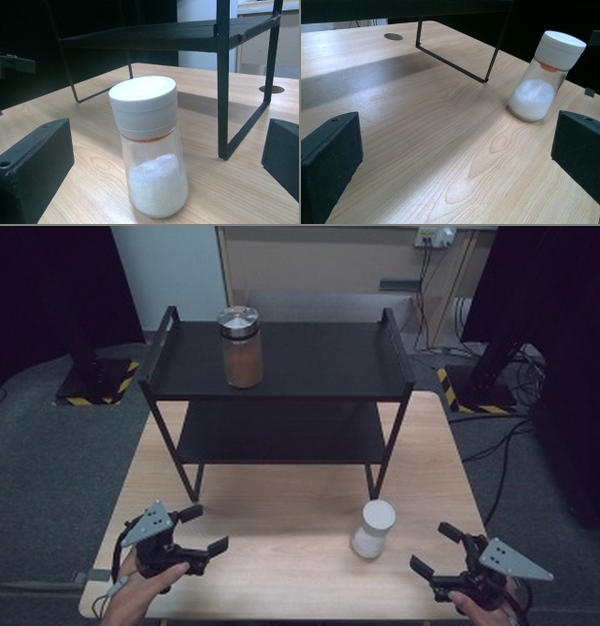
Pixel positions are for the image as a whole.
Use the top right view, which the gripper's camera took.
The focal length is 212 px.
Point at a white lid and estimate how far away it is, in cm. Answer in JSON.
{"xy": [558, 51], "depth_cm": 27.9}
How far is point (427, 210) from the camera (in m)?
0.199
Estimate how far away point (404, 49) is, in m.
0.513
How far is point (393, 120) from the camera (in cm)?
29.5
